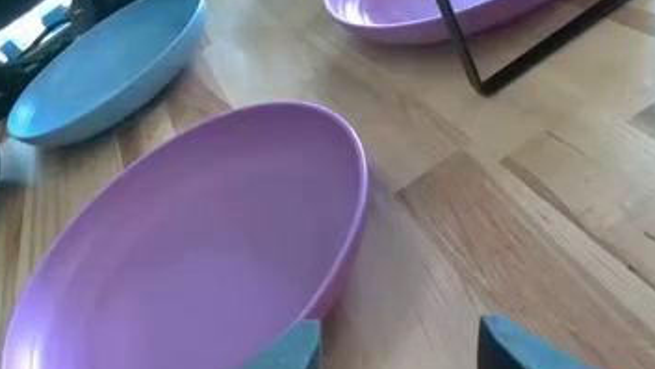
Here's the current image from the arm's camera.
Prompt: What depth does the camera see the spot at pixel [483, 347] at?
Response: Somewhere near 9.4 cm.

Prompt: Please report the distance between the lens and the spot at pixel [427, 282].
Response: Estimated at 23.2 cm.

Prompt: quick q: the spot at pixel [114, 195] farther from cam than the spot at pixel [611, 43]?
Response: Yep.

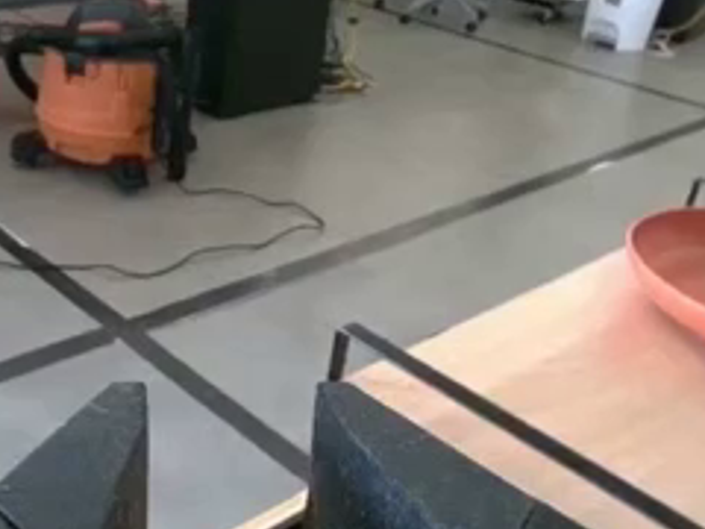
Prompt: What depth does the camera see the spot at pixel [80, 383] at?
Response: Somewhere near 215.9 cm.

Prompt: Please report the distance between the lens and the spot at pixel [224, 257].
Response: Estimated at 288.7 cm.

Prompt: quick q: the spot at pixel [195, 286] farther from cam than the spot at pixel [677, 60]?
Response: Nope.

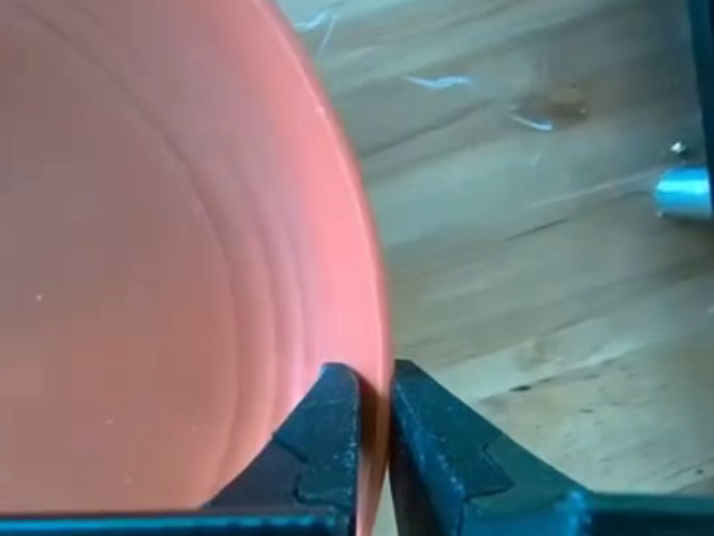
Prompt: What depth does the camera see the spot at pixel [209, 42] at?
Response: Somewhere near 11.0 cm.

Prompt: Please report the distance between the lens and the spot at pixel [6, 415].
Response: Estimated at 12.4 cm.

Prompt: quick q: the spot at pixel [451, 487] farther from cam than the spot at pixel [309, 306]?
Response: Nope.

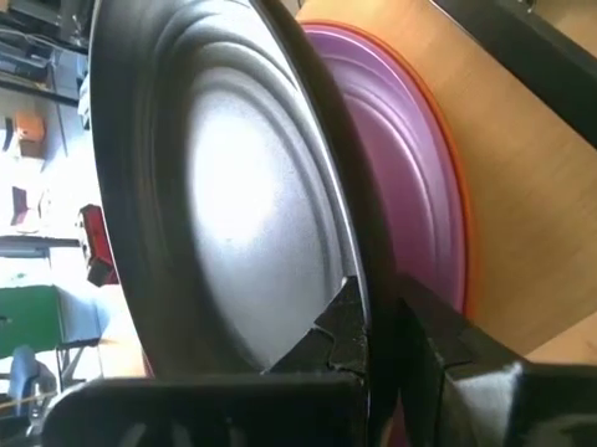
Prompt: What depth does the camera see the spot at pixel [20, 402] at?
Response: Somewhere near 259.9 cm.

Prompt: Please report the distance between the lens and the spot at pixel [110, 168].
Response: Estimated at 21.3 cm.

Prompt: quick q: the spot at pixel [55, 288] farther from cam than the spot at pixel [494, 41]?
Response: Yep.

